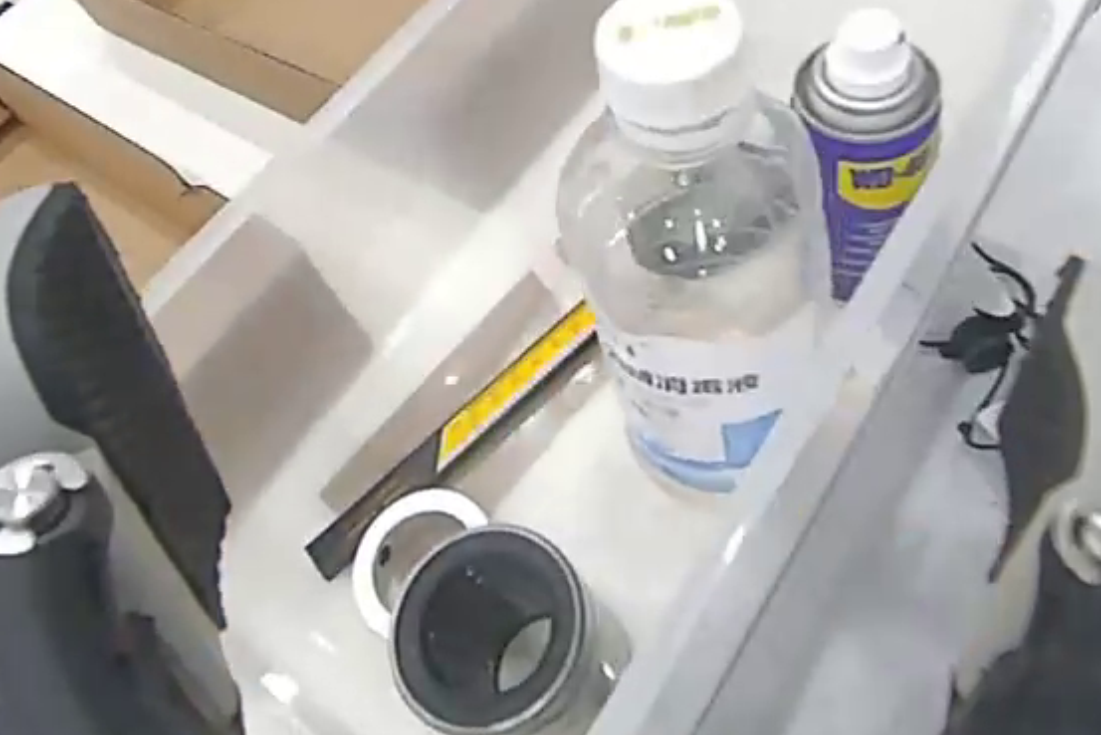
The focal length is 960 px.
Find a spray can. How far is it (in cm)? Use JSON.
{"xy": [869, 96], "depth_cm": 27.0}
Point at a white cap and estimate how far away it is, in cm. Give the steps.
Position in the image: (673, 82)
Opposite edges: (599, 78), (743, 57)
Size in pixels = √((743 − 599)² + (78 − 57)²) = 146 px
Real size ≈ 2.7 cm
Depth = focal length × real size ÷ size in pixels = 960 × 2.7 ÷ 146 = 17.8 cm
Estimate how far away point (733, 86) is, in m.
0.183
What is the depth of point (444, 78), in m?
0.364
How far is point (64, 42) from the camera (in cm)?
57.3
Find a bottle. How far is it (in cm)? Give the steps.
Position in the image: (691, 192)
Opposite edges: (579, 276), (819, 192)
Size in pixels = √((819 − 579)² + (276 − 192)²) = 254 px
Real size ≈ 5.7 cm
Depth = focal length × real size ÷ size in pixels = 960 × 5.7 ÷ 254 = 21.5 cm
